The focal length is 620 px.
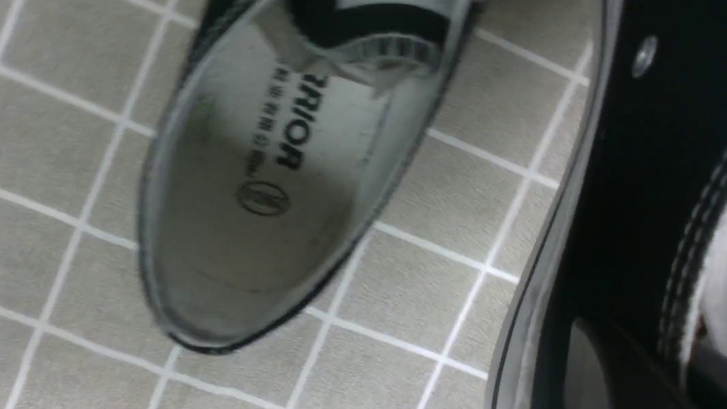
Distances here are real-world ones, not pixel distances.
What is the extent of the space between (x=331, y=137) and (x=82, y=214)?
9.3 cm

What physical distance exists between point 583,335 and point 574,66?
151 mm

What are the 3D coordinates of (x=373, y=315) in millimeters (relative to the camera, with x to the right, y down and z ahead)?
(4, 43, 236)

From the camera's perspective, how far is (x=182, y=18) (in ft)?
0.716

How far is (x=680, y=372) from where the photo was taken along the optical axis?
0.090 m

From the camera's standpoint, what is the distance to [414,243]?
0.770 feet

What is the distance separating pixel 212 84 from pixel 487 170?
10.5 centimetres

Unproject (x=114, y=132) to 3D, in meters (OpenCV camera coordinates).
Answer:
(-0.088, -0.026, 0.220)

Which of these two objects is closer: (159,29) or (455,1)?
(455,1)

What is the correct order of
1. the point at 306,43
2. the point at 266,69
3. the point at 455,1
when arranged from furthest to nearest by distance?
the point at 266,69, the point at 306,43, the point at 455,1

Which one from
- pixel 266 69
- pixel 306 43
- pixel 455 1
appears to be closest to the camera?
pixel 455 1

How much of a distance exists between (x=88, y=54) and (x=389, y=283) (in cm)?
13.6

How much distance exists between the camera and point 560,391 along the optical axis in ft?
0.394

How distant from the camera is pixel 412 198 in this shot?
23.3 centimetres

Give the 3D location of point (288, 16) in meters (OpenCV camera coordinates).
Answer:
(-0.021, -0.052, 0.171)

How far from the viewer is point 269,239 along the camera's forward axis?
218mm

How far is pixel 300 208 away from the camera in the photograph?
0.221m

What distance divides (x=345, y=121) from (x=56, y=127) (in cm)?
10.2

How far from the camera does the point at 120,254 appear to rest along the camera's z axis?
225 mm

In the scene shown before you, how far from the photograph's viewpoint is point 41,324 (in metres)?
0.225

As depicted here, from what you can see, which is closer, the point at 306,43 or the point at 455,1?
the point at 455,1

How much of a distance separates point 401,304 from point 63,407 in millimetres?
131

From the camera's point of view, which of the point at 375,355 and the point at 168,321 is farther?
the point at 375,355
